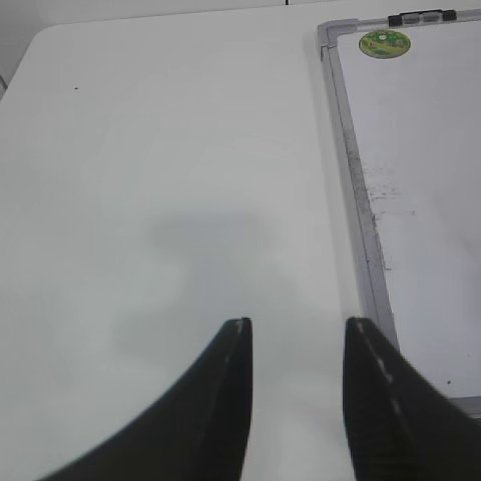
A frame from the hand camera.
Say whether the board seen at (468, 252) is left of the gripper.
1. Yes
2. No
2. No

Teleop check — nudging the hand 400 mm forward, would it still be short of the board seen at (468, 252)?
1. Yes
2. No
2. No

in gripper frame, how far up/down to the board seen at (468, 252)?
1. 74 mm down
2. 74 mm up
1. 74 mm down

